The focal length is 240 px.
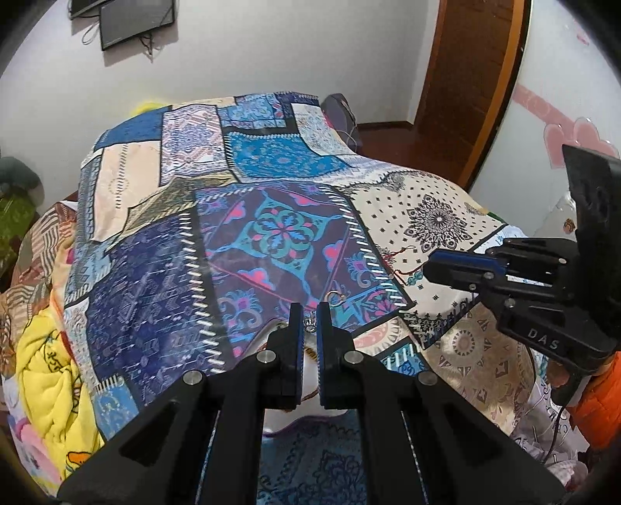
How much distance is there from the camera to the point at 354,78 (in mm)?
1394

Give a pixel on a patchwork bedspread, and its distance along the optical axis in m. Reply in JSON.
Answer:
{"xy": [271, 232], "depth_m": 0.274}

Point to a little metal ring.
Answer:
[334,298]

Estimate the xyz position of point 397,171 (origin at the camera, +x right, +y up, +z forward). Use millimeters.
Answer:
(160, 147, 407)

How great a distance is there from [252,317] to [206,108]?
2.125 feet

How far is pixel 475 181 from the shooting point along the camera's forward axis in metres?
1.035

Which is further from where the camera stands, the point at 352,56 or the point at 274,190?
the point at 352,56

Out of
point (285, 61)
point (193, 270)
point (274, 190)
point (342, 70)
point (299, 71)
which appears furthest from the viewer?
point (342, 70)

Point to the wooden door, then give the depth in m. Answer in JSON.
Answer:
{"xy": [473, 78], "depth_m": 1.107}

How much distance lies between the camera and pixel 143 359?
17.8 cm

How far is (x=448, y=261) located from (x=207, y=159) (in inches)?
21.26

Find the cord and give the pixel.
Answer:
[408, 274]

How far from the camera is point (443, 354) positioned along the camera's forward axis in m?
0.209

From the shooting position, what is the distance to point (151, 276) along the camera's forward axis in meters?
0.222

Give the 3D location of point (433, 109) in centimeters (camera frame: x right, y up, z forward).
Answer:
(105.6, 122.0, 161.4)

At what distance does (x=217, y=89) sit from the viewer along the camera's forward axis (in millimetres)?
1068

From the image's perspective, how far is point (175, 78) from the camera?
875mm

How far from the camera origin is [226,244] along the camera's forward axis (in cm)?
26.0

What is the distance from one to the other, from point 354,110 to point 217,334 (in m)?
1.912

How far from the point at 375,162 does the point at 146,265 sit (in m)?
0.511

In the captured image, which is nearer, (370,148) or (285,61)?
(285,61)
